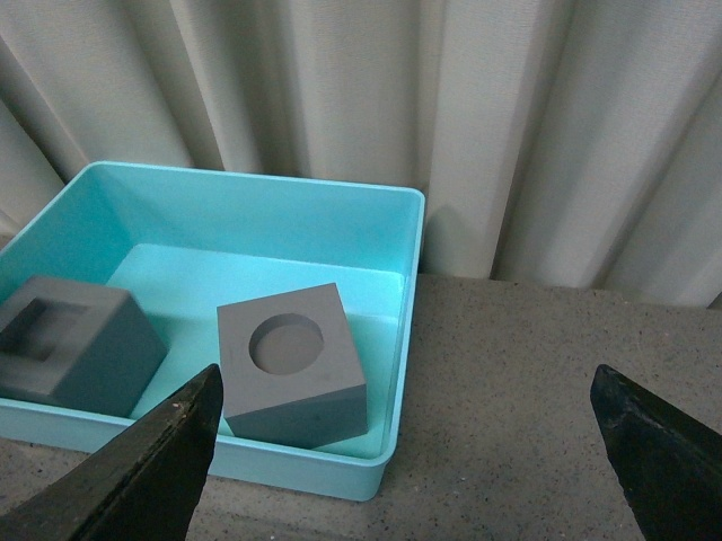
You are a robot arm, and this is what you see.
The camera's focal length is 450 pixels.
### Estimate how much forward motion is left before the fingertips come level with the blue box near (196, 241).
Approximately 35.4 centimeters

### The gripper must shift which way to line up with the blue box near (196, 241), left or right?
Left

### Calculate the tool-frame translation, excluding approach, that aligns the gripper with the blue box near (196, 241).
Left by 18.4 centimeters, then down by 13.7 centimeters

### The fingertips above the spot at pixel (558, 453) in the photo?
Yes

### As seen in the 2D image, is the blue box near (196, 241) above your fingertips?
Yes

